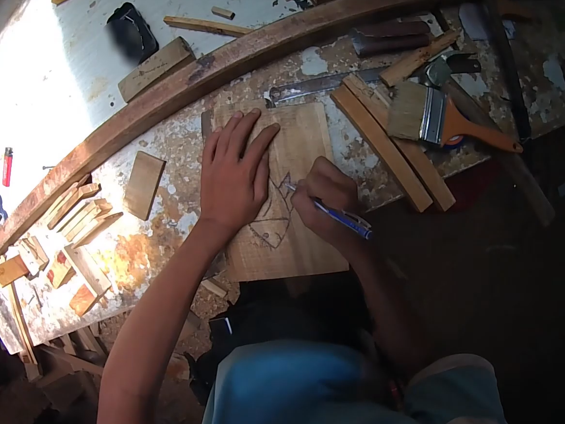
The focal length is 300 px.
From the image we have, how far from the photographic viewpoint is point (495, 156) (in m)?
0.35

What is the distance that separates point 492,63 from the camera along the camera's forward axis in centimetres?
33.6

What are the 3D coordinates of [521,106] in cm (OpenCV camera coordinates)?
(36.9, -17.3, 33.2)

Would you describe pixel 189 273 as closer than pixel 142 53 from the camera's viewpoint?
Yes

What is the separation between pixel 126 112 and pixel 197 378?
1.310 ft

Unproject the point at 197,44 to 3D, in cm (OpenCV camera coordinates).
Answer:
(-12.6, -24.7, 37.6)

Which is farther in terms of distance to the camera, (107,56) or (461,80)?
(107,56)

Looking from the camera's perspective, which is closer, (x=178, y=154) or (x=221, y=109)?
(x=221, y=109)

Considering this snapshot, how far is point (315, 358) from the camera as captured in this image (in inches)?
13.16

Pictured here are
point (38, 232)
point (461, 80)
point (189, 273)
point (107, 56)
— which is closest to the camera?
point (189, 273)

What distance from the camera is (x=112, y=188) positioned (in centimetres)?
42.3

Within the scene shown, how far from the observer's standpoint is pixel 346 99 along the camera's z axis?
1.137 feet

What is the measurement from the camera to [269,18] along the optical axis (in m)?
0.36

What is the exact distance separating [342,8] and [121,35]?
345 mm

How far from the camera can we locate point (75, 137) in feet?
1.35

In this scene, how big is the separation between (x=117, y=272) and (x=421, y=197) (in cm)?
48.9

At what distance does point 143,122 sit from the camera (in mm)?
362

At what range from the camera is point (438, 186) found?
352 mm

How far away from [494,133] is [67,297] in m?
0.79

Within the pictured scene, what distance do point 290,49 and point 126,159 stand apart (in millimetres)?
286

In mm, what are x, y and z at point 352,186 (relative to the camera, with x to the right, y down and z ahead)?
(73, -27, 305)

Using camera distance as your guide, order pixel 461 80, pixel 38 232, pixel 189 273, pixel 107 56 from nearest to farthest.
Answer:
pixel 189 273 → pixel 461 80 → pixel 107 56 → pixel 38 232

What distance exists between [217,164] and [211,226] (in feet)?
0.24
